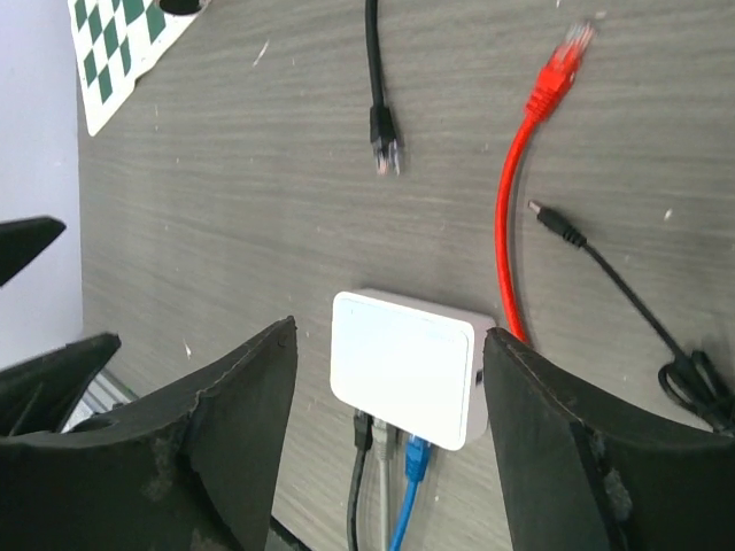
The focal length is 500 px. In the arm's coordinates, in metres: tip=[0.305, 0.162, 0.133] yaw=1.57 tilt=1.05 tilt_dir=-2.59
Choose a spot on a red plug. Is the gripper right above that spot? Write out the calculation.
Red plug: at (555, 79)
Going straight down, the gripper lands at: (555, 302)
Error right in the picture ≈ 0.004 m
Error up in the picture ≈ 0.100 m
Picture right, in the arm's axes = (cos(yaw), sin(yaw)) = (cos(1.57), sin(1.57)) = (0.001, 1.000)
Picture up, in the arm's axes = (-sin(yaw), cos(yaw)) = (-1.000, 0.001)
Move = error right × picture right + error up × picture up = 0.004 × (0.001, 1.000) + 0.100 × (-1.000, 0.001) = (-0.100, 0.004) m
Goal = tip + move = (0.305, 0.162) + (-0.100, 0.004) = (0.205, 0.166) m
Distance to move = √((-0.100)² + 0.004²) = 0.100 m
Lined up (within 0.02 m)? 0.100 ≥ 0.02, so no
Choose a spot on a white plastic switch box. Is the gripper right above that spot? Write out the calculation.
White plastic switch box: at (407, 341)
Going straight down, the gripper lands at: (555, 302)
Error right in the picture ≈ -0.073 m
Error up in the picture ≈ -0.025 m
Picture right, in the arm's axes = (cos(yaw), sin(yaw)) = (cos(1.57), sin(1.57)) = (0.001, 1.000)
Picture up, in the arm's axes = (-sin(yaw), cos(yaw)) = (-1.000, 0.001)
Move = error right × picture right + error up × picture up = -0.073 × (0.001, 1.000) + (-0.025) × (-1.000, 0.001) = (0.025, -0.073) m
Goal = tip + move = (0.305, 0.162) + (0.025, -0.073) = (0.330, 0.089) m
Distance to move = √(0.025² + (-0.073)²) = 0.077 m
Lined up (within 0.02 m)? 0.077 ≥ 0.02, so no
